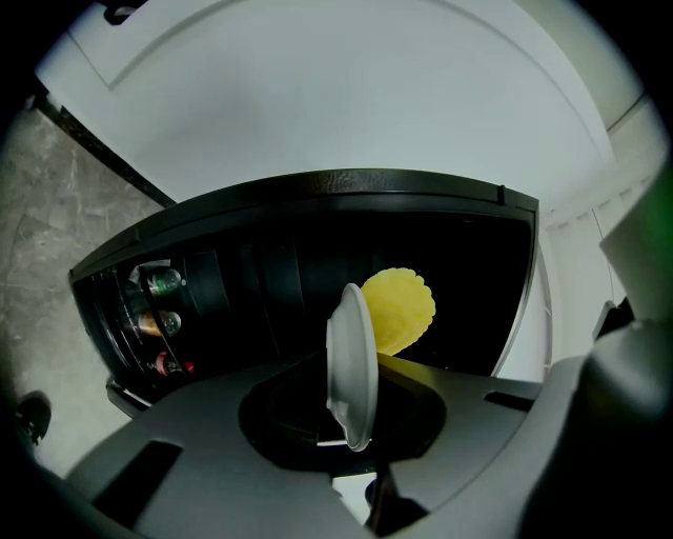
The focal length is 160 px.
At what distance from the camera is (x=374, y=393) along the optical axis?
59 mm
